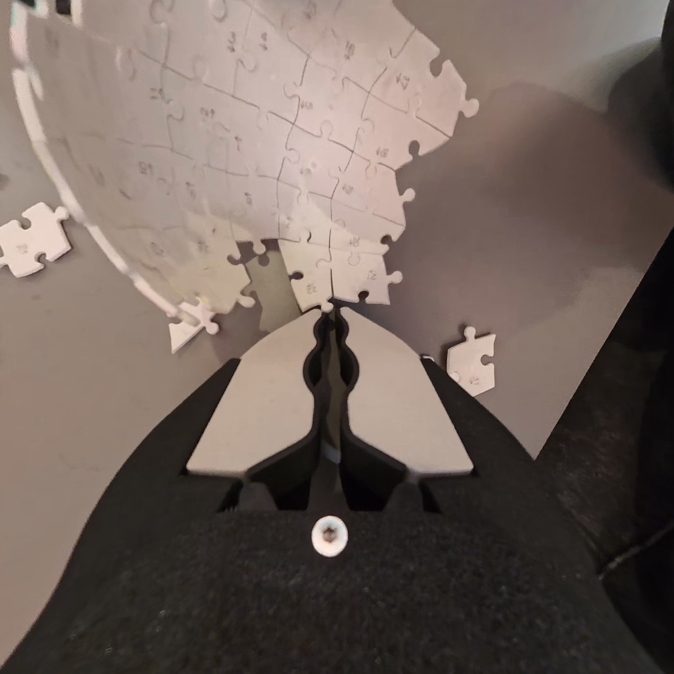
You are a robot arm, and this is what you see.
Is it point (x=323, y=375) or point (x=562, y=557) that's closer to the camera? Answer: Point (x=562, y=557).
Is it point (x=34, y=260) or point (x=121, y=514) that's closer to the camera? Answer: Point (x=121, y=514).
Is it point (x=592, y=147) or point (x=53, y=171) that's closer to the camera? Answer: Point (x=53, y=171).
